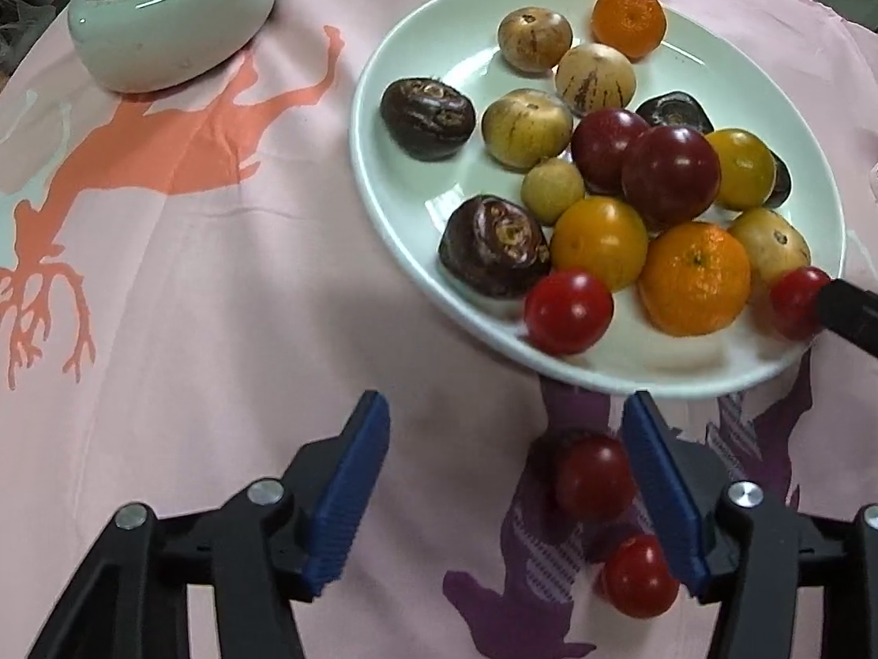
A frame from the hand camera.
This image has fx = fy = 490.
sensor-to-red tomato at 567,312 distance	0.157 meters
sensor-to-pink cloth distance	0.176 meters
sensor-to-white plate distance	0.235 meters
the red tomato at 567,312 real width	0.030 meters
